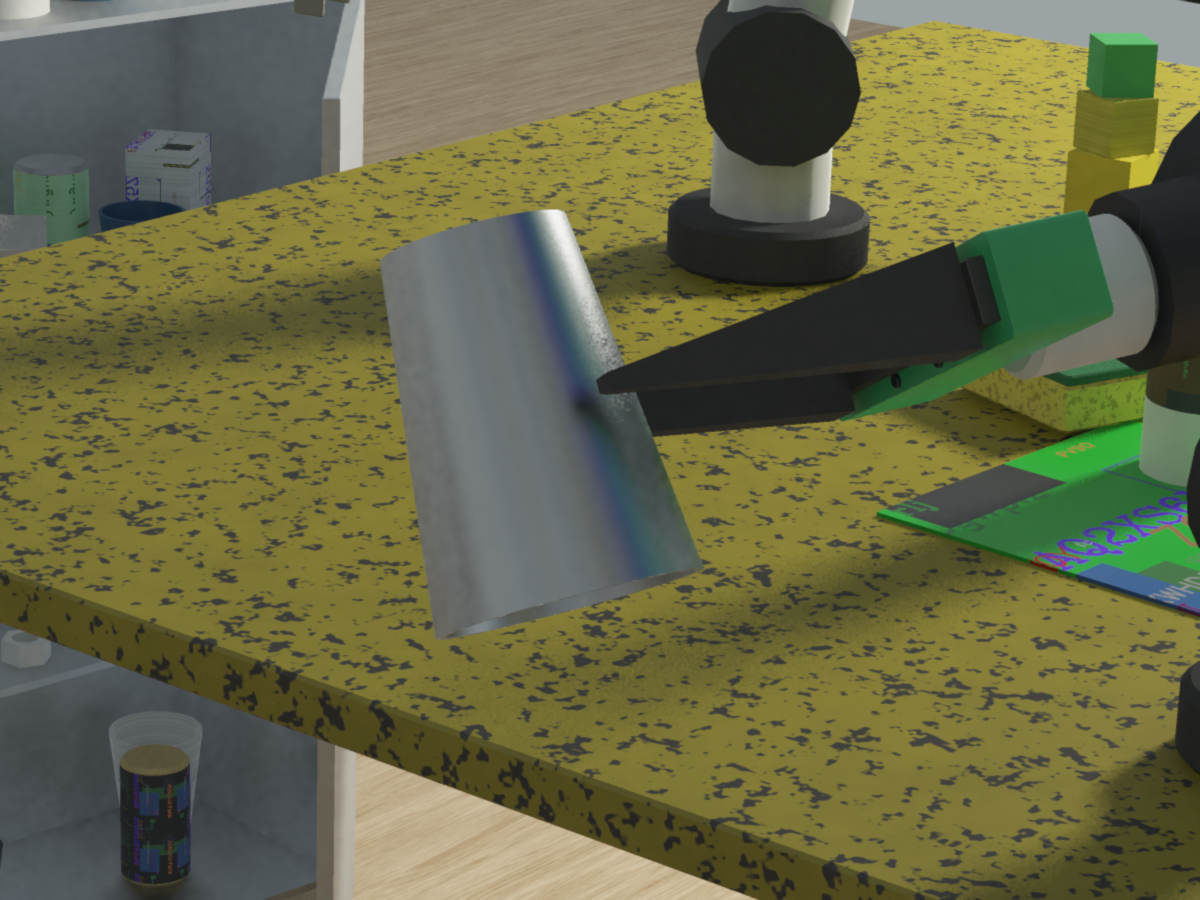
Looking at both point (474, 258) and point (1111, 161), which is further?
point (1111, 161)

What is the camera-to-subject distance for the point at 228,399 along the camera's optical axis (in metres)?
1.878

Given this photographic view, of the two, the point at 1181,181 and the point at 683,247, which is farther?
the point at 683,247

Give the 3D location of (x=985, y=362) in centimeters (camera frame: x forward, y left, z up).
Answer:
(105.7, -11.9, 2.7)

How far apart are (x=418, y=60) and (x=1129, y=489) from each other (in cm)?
510.5

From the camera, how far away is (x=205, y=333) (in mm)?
1994

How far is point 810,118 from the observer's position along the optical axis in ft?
6.895

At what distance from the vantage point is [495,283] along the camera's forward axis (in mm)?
1001

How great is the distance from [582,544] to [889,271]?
0.403ft

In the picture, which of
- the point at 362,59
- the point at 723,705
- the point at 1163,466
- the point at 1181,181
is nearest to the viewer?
the point at 1181,181

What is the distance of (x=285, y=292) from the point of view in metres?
2.080

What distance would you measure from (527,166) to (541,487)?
4.685 feet

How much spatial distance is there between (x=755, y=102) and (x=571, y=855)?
1.399 metres

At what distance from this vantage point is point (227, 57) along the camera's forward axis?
124.06 inches

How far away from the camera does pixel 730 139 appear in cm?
210.5

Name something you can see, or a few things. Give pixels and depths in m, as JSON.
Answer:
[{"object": "cup", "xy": [522, 430], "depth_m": 0.992}, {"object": "block", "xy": [1121, 65], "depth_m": 2.178}]

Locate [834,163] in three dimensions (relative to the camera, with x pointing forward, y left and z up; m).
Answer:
(2.439, -0.167, 0.204)

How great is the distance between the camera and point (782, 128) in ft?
6.901
